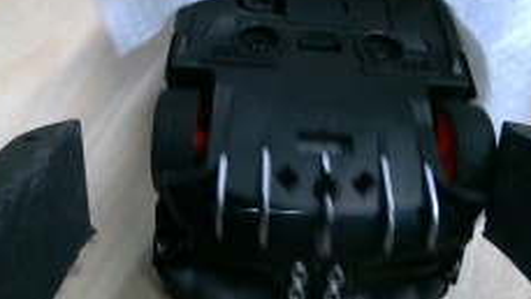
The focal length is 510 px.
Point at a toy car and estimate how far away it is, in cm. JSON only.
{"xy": [323, 142], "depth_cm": 8.3}
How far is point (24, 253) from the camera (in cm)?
7.1
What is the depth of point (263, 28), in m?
0.10
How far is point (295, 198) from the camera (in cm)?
7.8
